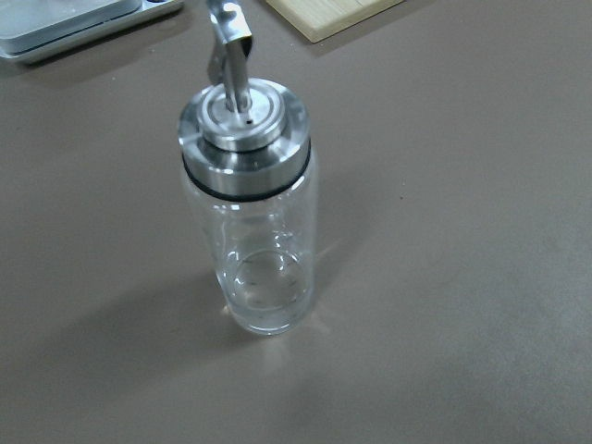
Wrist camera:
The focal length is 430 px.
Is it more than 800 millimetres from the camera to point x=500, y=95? nope
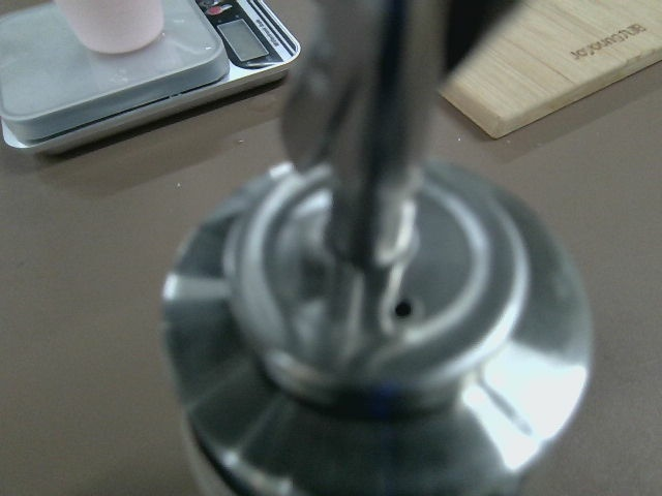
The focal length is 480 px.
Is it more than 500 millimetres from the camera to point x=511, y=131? nope
